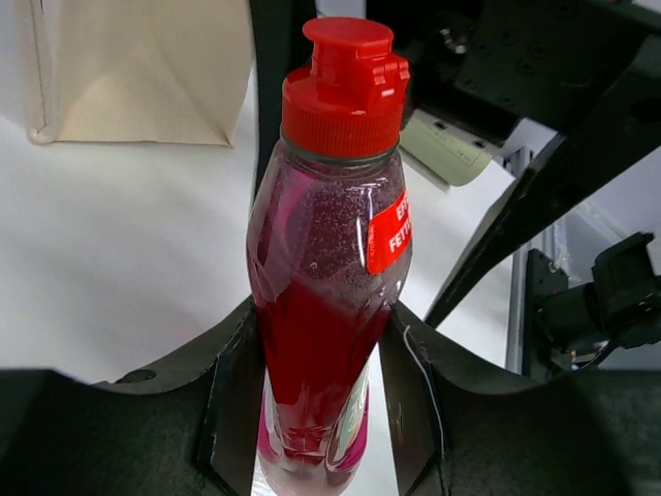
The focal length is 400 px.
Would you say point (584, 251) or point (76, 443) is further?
point (584, 251)

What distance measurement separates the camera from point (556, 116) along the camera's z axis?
135 millimetres

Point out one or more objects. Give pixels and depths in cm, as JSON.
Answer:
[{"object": "bottle", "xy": [328, 258], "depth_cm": 10.5}]

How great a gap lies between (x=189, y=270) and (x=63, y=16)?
16.5cm

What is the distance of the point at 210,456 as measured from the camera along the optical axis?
0.229 ft

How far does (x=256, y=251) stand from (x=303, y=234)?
18 mm

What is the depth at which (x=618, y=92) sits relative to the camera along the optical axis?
0.10m

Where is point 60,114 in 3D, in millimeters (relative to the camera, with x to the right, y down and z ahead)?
(-182, -92, 266)

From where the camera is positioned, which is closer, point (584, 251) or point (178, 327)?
point (178, 327)

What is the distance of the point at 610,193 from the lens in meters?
0.66

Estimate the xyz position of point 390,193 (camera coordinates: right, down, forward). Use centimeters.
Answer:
(1.5, -1.5, 10.4)

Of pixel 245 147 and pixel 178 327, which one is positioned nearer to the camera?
pixel 178 327

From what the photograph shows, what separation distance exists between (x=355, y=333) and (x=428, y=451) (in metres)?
0.04

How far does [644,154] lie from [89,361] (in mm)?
271

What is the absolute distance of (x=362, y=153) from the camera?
95 mm

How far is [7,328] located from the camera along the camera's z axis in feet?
0.71

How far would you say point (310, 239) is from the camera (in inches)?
4.08

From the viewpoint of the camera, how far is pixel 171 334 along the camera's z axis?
0.849ft
